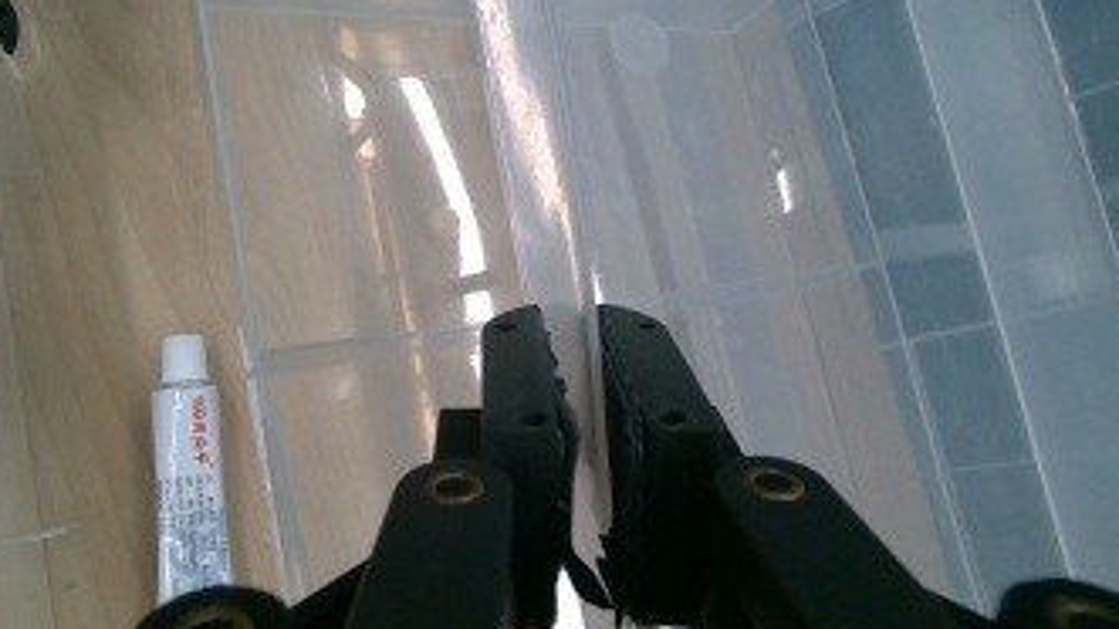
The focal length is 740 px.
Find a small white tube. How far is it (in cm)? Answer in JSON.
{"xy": [194, 471], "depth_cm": 23.2}
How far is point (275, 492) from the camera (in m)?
0.26
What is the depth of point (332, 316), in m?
0.28
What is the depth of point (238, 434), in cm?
26.2
